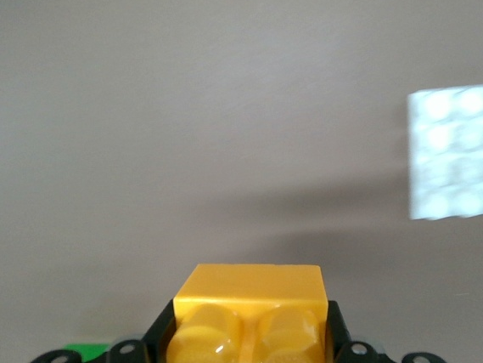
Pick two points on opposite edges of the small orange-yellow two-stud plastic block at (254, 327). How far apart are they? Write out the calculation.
Physical size ≈ 5.9 cm
Edge pixels: (177, 327), (324, 327)
Apparent size = 324 − 177 = 147 px
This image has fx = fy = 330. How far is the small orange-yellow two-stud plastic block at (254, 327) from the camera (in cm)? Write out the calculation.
Depth = focal length × physical size / apparent size = 330 × 5.9 / 147 = 13.2 cm
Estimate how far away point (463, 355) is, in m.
0.37
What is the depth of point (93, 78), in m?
0.33
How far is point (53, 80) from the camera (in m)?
0.34
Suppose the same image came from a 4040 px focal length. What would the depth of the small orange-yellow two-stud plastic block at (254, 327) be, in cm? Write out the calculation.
Depth = focal length × physical size / apparent size = 4040 × 5.9 / 147 = 162.1 cm
